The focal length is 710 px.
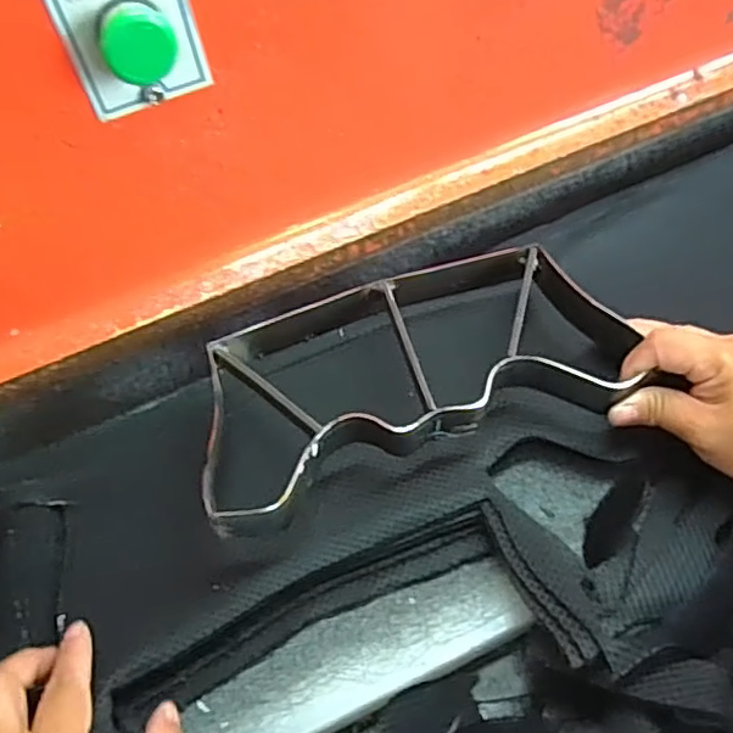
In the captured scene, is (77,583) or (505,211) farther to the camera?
(505,211)

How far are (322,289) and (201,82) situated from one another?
0.22m

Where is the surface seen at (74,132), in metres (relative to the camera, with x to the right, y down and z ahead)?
(-0.147, -0.118, 0.360)

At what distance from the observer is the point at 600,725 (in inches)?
14.50

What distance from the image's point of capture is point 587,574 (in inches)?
16.33

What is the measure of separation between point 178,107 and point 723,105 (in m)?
0.41

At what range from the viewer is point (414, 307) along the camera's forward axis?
494 mm

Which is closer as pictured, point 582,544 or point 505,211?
point 582,544

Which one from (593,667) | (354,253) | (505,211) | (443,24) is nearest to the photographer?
(593,667)

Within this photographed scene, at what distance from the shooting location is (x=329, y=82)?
15.76 inches

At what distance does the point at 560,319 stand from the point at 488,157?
124 mm

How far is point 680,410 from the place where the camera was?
0.41 metres

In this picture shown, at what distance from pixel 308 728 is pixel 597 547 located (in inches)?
7.83

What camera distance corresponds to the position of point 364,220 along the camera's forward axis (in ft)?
1.57

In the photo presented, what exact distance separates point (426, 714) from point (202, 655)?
0.14 meters

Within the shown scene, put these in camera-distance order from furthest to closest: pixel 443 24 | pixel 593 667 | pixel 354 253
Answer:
pixel 354 253, pixel 443 24, pixel 593 667

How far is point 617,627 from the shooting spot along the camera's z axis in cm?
36.6

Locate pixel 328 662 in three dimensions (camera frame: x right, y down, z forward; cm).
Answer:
(-2.2, 17.1, 41.2)

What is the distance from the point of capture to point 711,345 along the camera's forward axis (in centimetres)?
39.2

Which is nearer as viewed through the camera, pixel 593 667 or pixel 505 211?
pixel 593 667

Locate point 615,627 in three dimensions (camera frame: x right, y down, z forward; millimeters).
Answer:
(128, 134, 367)

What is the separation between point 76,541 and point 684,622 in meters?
0.35

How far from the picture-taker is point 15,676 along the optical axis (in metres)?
0.34
